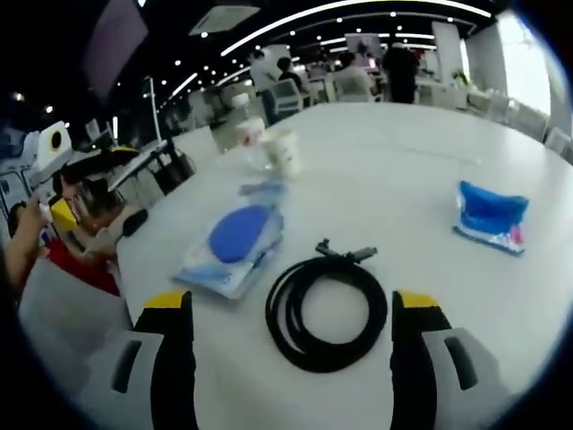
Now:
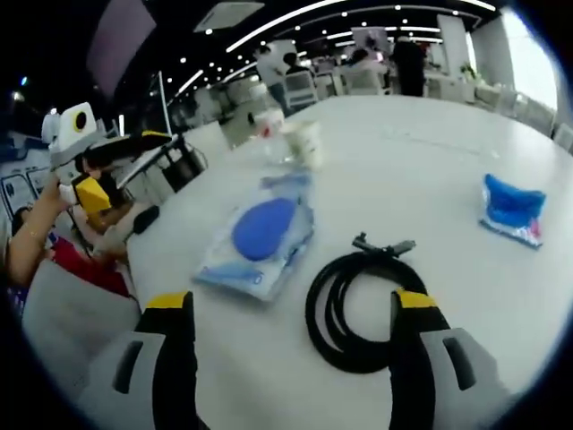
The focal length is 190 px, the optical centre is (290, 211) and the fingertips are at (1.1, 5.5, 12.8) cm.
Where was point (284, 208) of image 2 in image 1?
[258, 214]
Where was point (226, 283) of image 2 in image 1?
[200, 283]
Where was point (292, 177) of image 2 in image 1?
[268, 185]
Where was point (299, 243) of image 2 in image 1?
[267, 248]
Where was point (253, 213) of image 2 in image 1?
[230, 219]
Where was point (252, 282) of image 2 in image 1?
[222, 282]
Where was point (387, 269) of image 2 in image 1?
[347, 274]
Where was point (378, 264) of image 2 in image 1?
[338, 270]
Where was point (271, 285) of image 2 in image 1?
[237, 285]
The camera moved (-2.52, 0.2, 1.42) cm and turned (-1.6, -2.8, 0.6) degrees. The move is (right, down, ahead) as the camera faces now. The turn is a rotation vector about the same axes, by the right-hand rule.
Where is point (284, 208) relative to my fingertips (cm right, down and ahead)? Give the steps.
In image 1: (258, 214)
Lens distortion: small
Corrected for the turn = (258, 214) rotated by (1.6, 2.8, -0.6) degrees = (267, 209)
Disparity in x = 267 - 284 = -17 px
Pixels from centre = 267 - 290 = -23 px
Depth = (focal length * move right - pixels from centre * move ahead) / disparity = (190 * (-2.52) - (-23) * 1.42) / (-17) = (-478.8 - (-32.66)) / (-17) = -446.14 / (-17) = 26.2 cm
Right of the camera = (x - centre x) * depth / focal length = (284 - 290) * 26.2 / 190 = -0.8 cm
Down from the camera = (y - centre y) * depth / focal length = (208 - 211) * 26.2 / 190 = -0.4 cm
From the fingertips = (right, down, depth) - fingertips = (-0.8, -0.4, 26.2) - (1.1, 5.5, 12.8) = (-1.9, -5.9, 13.4) cm
Would the fingertips close on that exact spot? no
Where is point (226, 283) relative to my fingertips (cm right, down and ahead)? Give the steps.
In image 1: (200, 283)
Lens distortion: too large to triangulate
Estimated depth ≈ 16.3 cm
Right of the camera ≈ -6.0 cm
Down from the camera ≈ 6.8 cm
From the fingertips = (right, down, depth) - fingertips = (-6.0, 6.8, 16.3) - (1.1, 5.5, 12.8) = (-7.1, 1.3, 3.5) cm
Would the fingertips close on that exact spot? no
